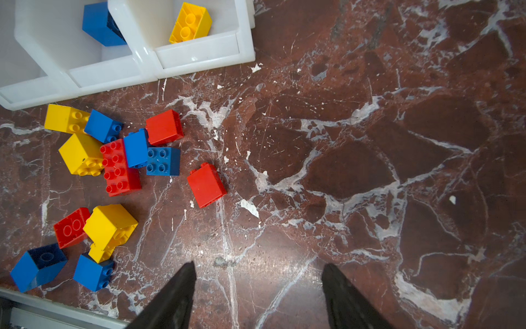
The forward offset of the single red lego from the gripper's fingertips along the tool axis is 12.0 centimeters.
